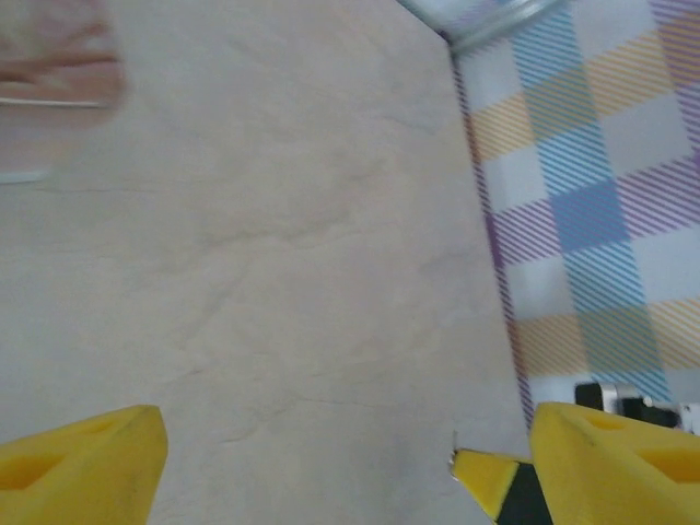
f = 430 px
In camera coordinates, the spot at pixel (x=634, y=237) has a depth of fifty-eight centimetres.
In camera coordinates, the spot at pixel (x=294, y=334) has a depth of thirty-one centimetres.
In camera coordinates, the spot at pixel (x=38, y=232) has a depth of twenty-one centimetres.
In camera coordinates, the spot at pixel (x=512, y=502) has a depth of twenty-four centimetres.
